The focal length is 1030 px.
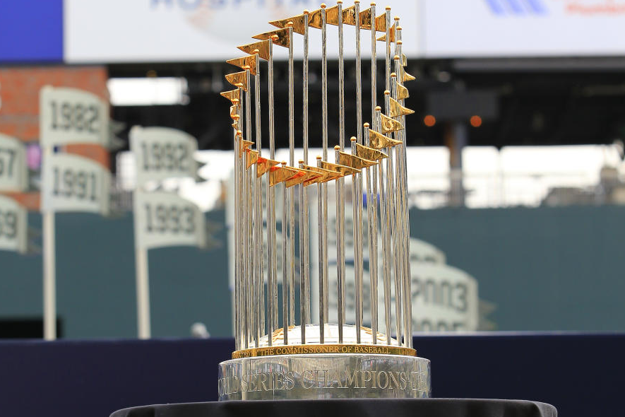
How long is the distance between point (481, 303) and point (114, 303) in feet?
16.8

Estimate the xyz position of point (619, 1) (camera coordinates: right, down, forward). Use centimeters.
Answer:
(430, -290, 1441)

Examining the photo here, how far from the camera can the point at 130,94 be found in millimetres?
18349

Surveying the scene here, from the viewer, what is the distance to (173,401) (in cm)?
391

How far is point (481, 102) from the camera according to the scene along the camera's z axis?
16503mm

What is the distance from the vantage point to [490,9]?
14302 millimetres

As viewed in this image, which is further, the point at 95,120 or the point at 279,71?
the point at 279,71

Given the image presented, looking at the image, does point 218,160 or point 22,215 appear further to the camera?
point 218,160

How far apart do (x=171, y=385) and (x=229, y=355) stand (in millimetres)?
250

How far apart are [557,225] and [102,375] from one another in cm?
1120

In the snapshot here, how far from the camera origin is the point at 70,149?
15.3m

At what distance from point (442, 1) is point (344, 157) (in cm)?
1184

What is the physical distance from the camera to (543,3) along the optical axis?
14384mm

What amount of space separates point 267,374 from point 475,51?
1229cm

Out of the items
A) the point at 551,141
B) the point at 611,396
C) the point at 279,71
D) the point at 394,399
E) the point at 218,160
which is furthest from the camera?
the point at 551,141

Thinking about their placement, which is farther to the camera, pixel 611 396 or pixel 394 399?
pixel 611 396

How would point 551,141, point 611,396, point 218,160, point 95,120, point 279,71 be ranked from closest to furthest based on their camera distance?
point 611,396 < point 95,120 < point 279,71 < point 218,160 < point 551,141

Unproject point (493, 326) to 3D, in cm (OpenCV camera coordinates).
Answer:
(206, 134, 1167)

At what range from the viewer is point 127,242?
45.6 feet

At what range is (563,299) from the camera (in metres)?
14.0

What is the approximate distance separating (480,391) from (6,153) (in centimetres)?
587

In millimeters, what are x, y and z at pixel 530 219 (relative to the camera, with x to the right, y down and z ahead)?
(3018, 152, 14281)

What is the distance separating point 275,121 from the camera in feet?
73.3
